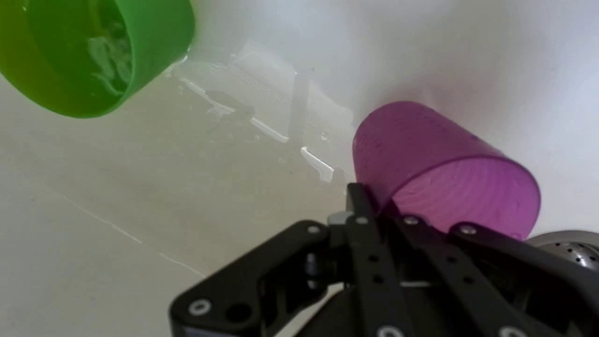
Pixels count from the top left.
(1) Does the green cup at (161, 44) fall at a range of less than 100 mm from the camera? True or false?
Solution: False.
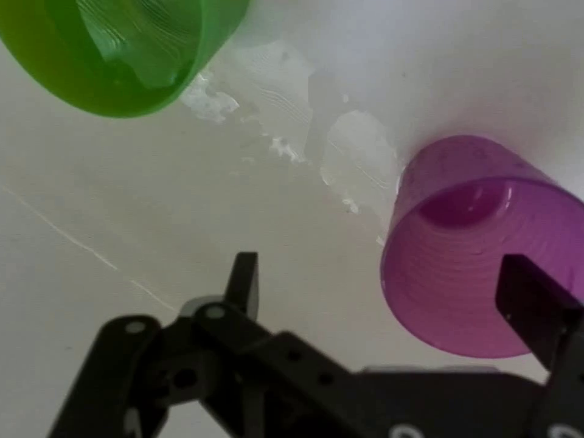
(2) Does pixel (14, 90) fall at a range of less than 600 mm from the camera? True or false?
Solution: True.
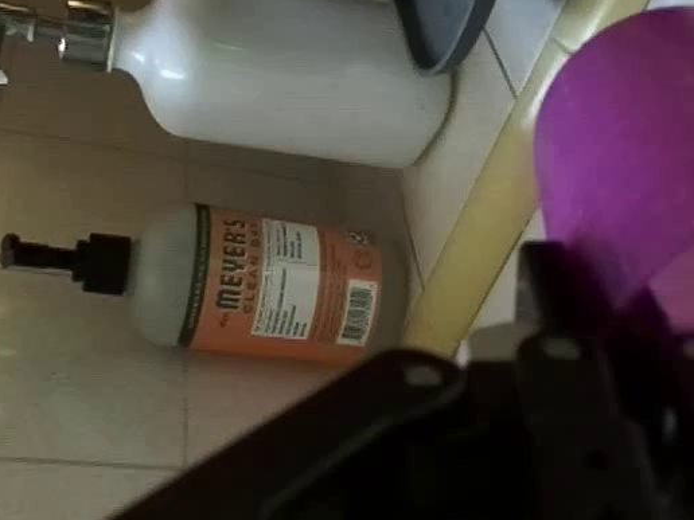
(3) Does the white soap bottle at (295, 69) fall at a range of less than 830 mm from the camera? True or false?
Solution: True.
